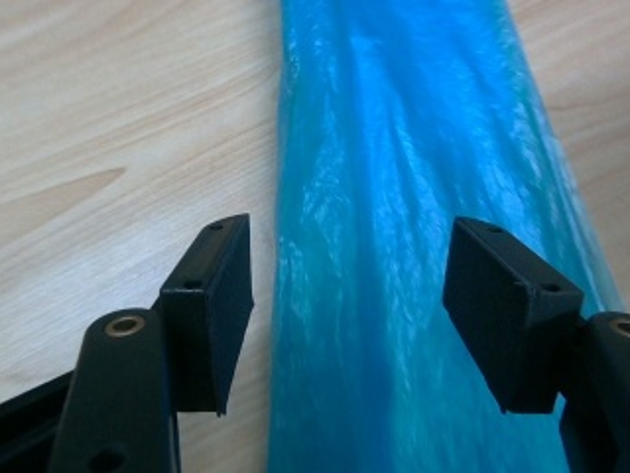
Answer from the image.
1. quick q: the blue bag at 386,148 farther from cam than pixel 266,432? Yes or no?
yes
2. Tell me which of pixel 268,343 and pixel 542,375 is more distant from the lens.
pixel 268,343
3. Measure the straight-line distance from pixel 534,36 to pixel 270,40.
11.9 cm
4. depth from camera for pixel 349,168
15.5 cm
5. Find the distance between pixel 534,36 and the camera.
19.3 cm
